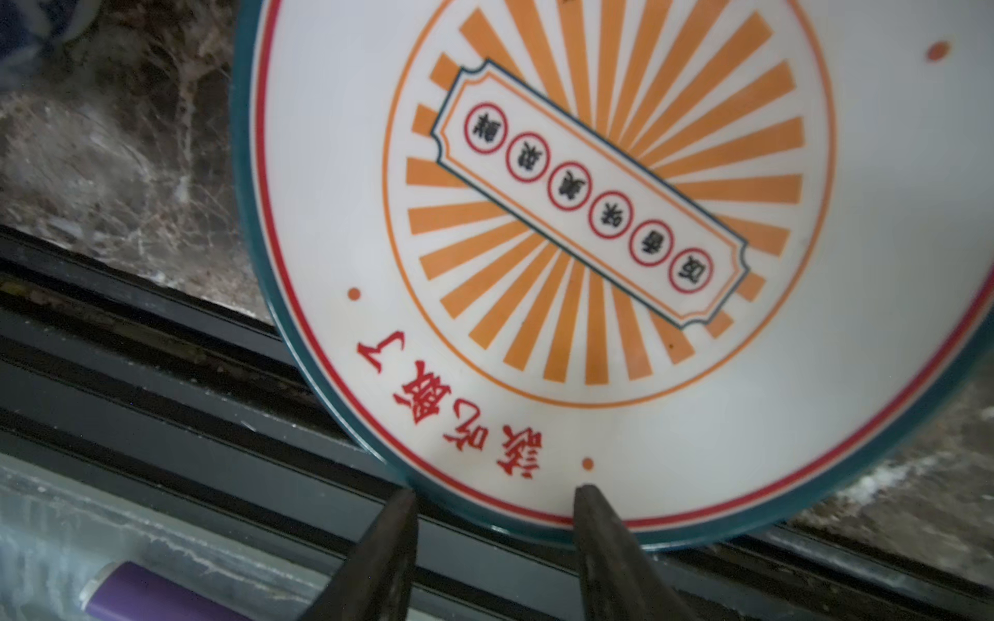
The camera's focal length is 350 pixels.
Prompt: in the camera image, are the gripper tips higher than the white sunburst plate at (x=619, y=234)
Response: no

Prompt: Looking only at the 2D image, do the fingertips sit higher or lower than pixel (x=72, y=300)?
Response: lower

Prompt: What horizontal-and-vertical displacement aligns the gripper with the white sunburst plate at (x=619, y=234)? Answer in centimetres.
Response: right 3.5 / up 6.1

